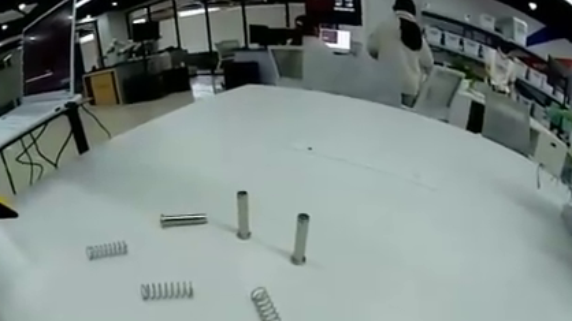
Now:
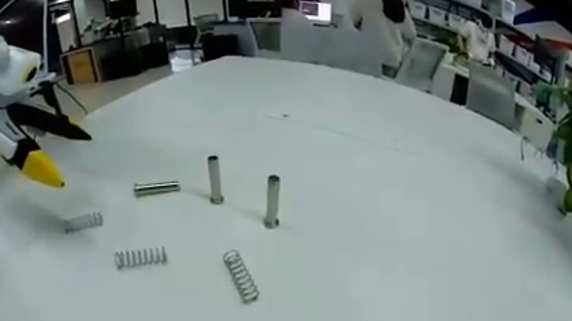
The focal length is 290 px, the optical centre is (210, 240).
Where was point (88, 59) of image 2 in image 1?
[110, 81]
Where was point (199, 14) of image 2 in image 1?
[220, 40]
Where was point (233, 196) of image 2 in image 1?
[259, 230]
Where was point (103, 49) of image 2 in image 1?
[125, 72]
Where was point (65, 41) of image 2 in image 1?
[88, 62]
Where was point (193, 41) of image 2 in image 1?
[214, 67]
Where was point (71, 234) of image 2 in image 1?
[95, 261]
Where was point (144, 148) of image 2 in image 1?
[169, 177]
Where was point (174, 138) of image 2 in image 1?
[199, 169]
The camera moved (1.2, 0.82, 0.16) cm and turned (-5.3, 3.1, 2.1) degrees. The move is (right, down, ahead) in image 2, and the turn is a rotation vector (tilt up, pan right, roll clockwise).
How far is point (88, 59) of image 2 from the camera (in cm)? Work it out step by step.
Same point in image 1: (110, 81)
Lens distortion: too large to triangulate
Depth ≈ 398.9 cm
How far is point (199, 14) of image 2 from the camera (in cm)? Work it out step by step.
Same point in image 1: (220, 40)
Lens distortion: too large to triangulate
Depth ≈ 436.3 cm
